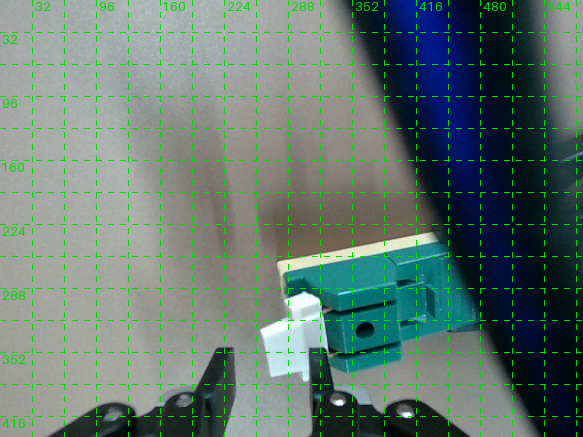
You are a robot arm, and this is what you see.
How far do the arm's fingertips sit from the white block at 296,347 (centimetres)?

1.6 centimetres.

